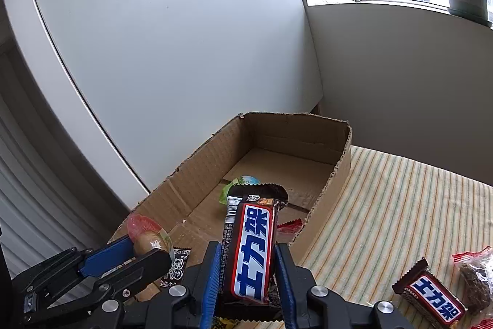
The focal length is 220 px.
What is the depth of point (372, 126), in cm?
62.2
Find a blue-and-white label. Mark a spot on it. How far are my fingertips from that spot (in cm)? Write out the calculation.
Where the fingertips would meet: at (247, 253), depth ≈ 12.9 cm
Blue-and-white label: at (251, 277), depth ≈ 10.1 cm
Ahead = object depth − fingertip depth = 10.1 − 12.9 = -2.8 cm
Right of the fingertips ≈ 0.2 cm
Down from the fingertips ≈ 0.4 cm
Straight-line distance = √(ahead² + right² + down²) = √((-2.8)² + 0.2² + 0.4²) = 2.8 cm
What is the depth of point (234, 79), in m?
0.376
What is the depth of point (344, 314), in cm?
6.2
